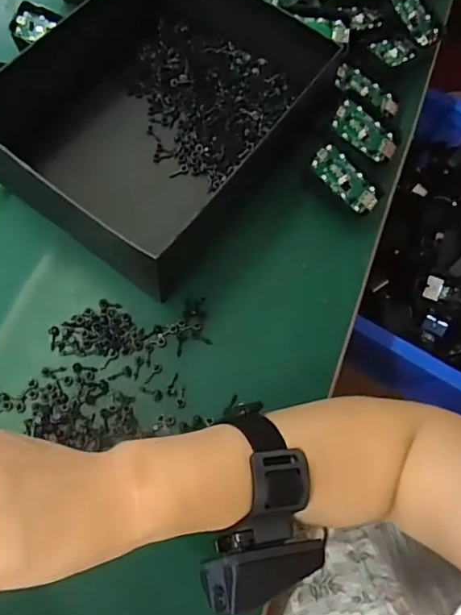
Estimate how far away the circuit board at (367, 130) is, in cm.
44.8
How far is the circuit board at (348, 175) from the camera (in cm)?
42.8
